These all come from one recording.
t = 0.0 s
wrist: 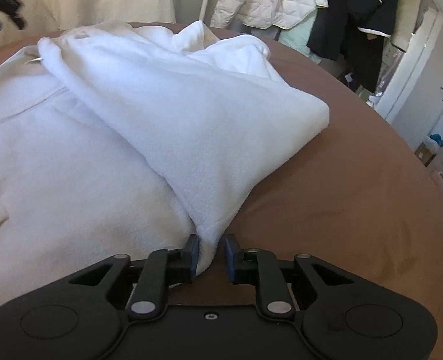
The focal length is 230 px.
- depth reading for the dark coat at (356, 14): 92.1 cm.
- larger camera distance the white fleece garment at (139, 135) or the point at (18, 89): The point at (18, 89).
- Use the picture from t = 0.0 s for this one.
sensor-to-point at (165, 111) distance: 18.4 cm.
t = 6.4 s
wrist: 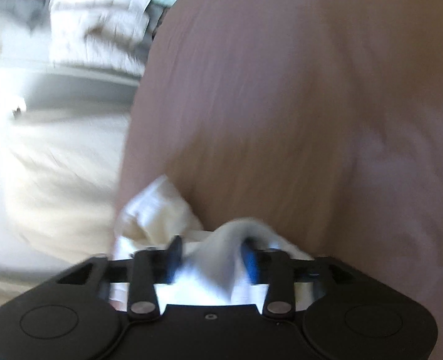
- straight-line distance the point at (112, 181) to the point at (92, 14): 78.2 cm.
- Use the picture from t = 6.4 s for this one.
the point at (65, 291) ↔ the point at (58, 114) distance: 103.8 cm.
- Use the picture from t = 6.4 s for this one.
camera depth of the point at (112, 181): 93.7 cm.
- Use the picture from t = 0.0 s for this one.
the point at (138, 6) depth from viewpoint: 66.5 cm.
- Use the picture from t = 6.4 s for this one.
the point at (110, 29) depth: 81.0 cm.
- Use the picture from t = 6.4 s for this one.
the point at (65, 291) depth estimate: 5.4 cm.
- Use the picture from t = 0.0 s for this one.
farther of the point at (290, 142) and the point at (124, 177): The point at (290, 142).
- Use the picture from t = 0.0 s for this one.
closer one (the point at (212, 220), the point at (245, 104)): The point at (212, 220).
